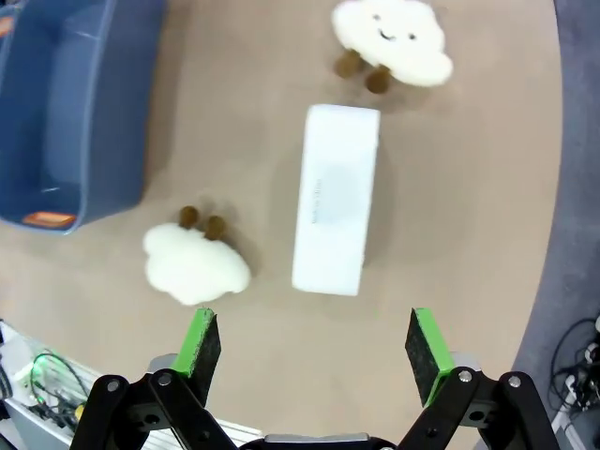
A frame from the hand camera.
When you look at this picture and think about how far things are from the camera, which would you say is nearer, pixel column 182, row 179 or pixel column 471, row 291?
Pixel column 471, row 291.

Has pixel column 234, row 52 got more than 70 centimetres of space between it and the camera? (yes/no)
No.

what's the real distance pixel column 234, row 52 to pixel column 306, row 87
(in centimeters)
8.2 centimetres.

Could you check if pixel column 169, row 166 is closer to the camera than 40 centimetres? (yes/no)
Yes.

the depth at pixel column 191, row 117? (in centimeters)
31.1 centimetres.

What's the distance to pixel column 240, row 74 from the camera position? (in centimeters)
29.3 centimetres.

